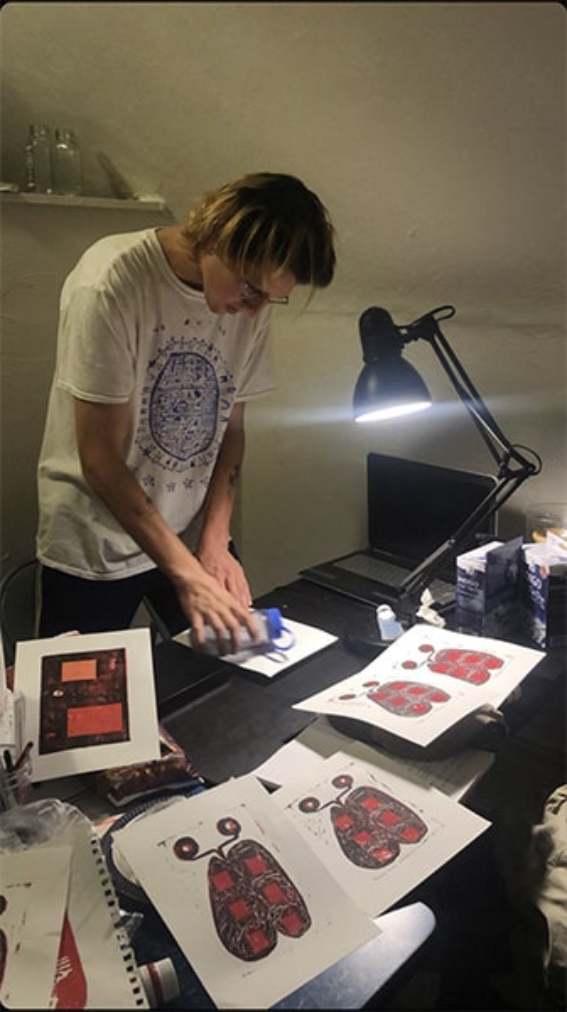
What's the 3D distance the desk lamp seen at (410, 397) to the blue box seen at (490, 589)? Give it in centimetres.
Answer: About 36.2 centimetres
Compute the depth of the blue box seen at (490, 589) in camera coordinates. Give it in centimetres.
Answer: About 176.2 centimetres
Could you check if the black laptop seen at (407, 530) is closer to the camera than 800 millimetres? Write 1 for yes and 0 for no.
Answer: 0
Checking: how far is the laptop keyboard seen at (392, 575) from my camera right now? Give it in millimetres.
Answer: About 2004 millimetres
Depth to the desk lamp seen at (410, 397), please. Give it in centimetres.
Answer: About 173.1 centimetres
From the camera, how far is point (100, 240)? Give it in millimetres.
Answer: About 1583 millimetres
